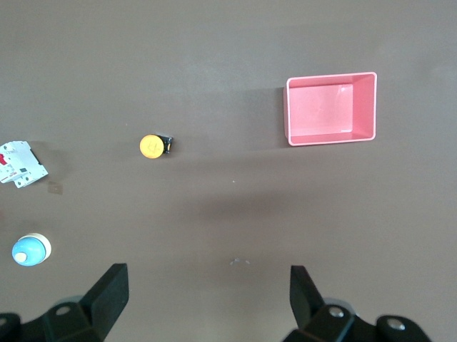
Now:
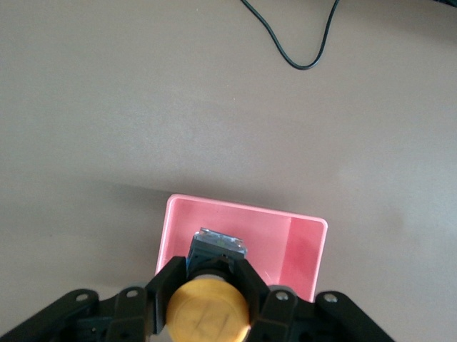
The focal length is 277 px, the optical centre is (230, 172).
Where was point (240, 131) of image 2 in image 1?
[309, 38]
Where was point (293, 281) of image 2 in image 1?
[361, 118]
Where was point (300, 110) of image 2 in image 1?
[345, 13]
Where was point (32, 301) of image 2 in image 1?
[217, 165]
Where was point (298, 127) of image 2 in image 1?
[345, 25]
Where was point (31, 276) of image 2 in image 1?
[213, 152]
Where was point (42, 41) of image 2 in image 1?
[185, 17]
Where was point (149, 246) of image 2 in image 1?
[271, 121]
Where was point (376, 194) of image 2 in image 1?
[407, 56]
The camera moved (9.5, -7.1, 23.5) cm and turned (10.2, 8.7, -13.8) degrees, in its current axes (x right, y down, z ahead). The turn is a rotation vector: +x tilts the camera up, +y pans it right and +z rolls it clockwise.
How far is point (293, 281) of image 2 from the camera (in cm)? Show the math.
Same point in image 1: (361, 118)
Lens distortion: small
Corrected for the turn = (361, 118) rotated by (-10.2, -8.7, 13.8) degrees = (315, 195)
Parallax in y = 195 - 281 = -86 px
Pixels from centre = 195 - 172 = 23 px
Depth = (focal length × move down - pixels from centre × move ahead) / parallax = (277 × (-7.1) - 23 × 23.5) / (-86) = (-1966.7 - 540.5) / (-86) = -2507.2 / (-86) = 29.2 cm
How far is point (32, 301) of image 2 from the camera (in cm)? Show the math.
Same point in image 1: (217, 165)
Lens distortion: small
Corrected for the turn = (217, 165) rotated by (-10.2, -8.7, 13.8) degrees = (170, 206)
Parallax in x = 170 - 32 = 138 px
Pixels from centre = 170 - 230 = -60 px
Depth = (focal length × move right - pixels from centre × move ahead) / parallax = (277 × 9.5 - (-60) × 23.5) / 138 = (2631.5 - (-1410)) / 138 = 4041.5 / 138 = 29.3 cm
